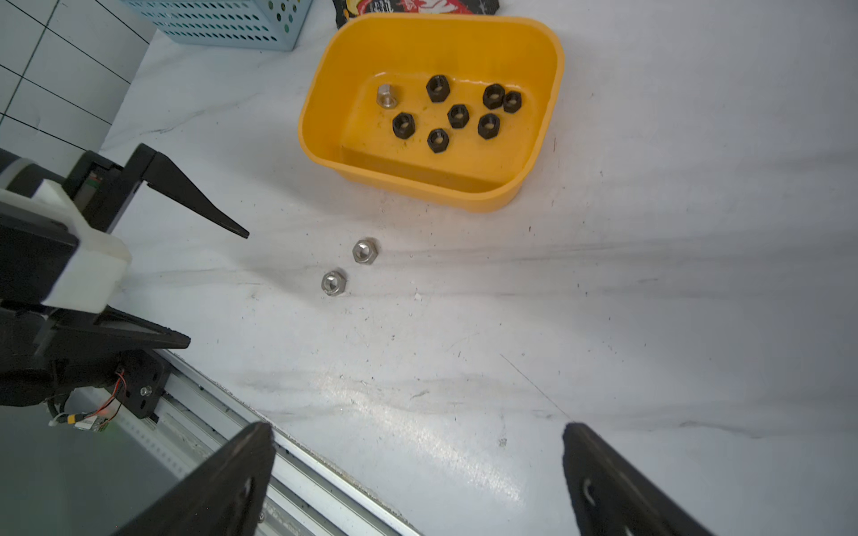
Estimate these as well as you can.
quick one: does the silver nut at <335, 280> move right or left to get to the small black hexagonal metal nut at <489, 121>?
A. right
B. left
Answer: A.
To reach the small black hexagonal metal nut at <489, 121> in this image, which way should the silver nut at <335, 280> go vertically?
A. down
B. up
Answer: B.
